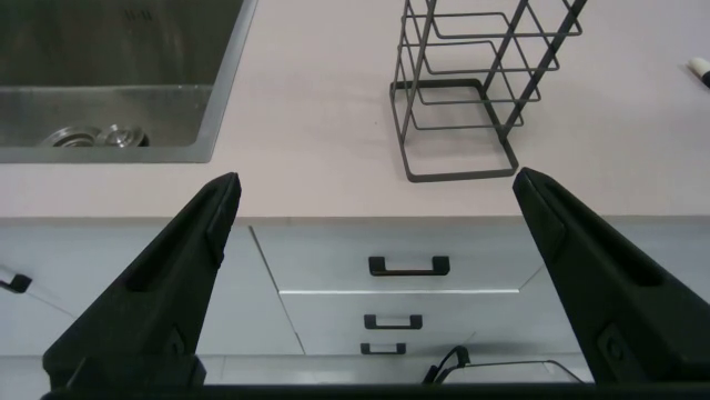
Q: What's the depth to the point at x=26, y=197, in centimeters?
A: 35.7
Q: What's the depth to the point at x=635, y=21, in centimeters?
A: 60.5
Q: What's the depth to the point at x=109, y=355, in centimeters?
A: 6.4
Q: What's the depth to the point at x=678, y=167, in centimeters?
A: 39.0
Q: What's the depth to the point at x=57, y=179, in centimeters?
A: 37.0
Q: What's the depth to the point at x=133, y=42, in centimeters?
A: 66.1
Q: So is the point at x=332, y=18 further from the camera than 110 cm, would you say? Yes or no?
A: No
